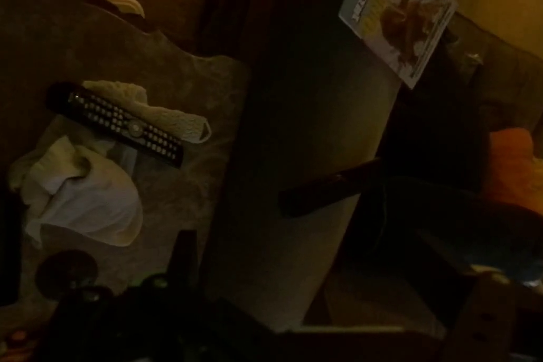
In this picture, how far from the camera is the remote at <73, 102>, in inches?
Around 19.5 in.
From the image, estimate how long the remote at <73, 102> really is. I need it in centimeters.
Around 21.5 cm, longest side.
